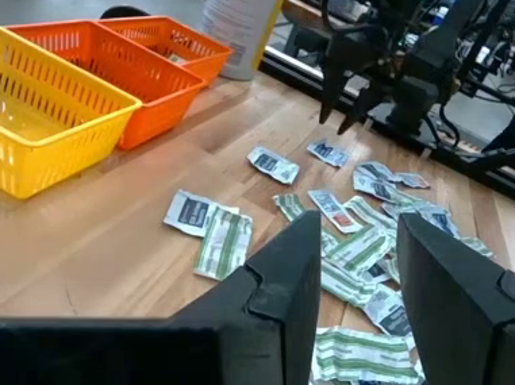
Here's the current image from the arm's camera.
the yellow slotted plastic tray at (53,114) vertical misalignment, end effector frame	down: 3cm
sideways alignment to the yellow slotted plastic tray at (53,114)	left: 25cm
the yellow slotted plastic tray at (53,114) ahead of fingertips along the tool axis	27cm
